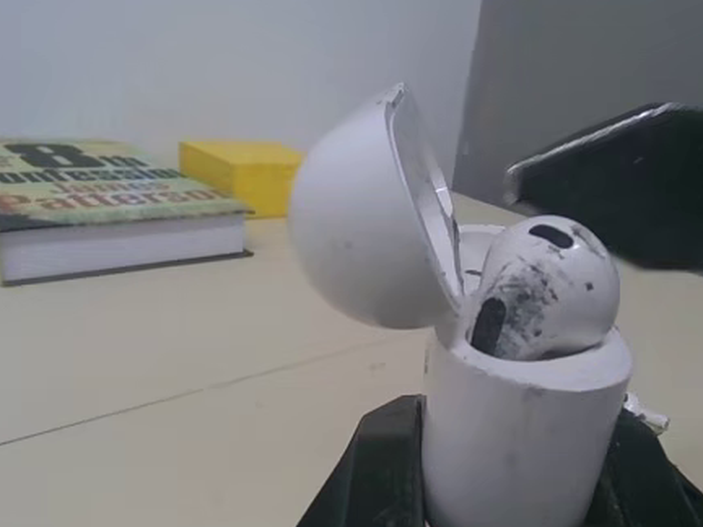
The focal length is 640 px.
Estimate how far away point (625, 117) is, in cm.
9.9
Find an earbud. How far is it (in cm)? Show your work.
Location: (544, 304)
Edge pixels: (543, 217), (543, 358)
Apparent span = 358 - 217 = 141 px
Actual span ~ 1.5 cm
Depth = focal length * actual span / apparent span = 640 * 1.5 / 141 = 6.8 cm
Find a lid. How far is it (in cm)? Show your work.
Location: (375, 233)
Edge pixels: (336, 127), (414, 327)
Apparent span = sqrt((414 - 336)**2 + (327 - 127)**2) = 215 px
Actual span ~ 2.1 cm
Depth = focal length * actual span / apparent span = 640 * 2.1 / 215 = 6.3 cm
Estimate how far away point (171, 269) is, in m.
0.418
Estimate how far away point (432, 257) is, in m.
0.060
